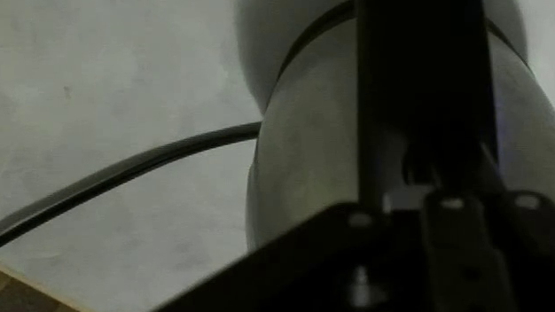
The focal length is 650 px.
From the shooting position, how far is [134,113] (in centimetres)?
43.4

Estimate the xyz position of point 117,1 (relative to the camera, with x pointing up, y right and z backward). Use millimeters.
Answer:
(94, -97, -400)

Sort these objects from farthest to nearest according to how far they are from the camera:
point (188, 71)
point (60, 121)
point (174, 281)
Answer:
point (174, 281) → point (60, 121) → point (188, 71)

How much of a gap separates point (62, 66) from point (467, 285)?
0.378 metres

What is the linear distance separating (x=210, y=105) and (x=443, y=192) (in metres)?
0.307

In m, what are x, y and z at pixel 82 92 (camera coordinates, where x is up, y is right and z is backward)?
(0.042, -0.125, -0.432)

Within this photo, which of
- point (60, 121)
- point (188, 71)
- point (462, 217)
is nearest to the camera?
point (462, 217)

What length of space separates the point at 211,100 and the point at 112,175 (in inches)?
3.62

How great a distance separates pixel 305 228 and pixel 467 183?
4.0 cm

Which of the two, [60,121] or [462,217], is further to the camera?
[60,121]

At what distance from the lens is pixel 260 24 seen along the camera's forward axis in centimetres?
39.3

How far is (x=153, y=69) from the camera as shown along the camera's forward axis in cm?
41.7

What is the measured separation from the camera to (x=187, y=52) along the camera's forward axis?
0.408 m

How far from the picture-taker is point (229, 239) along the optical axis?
0.469 metres

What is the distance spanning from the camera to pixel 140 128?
43.8 cm

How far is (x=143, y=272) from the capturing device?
49.3cm

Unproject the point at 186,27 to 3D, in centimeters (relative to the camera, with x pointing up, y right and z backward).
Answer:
(7.9, -5.5, -40.1)

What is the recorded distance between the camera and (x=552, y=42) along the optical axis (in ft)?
1.218

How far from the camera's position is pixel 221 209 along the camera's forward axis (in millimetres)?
458

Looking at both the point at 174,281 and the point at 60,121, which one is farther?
the point at 174,281

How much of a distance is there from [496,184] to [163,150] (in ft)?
1.081
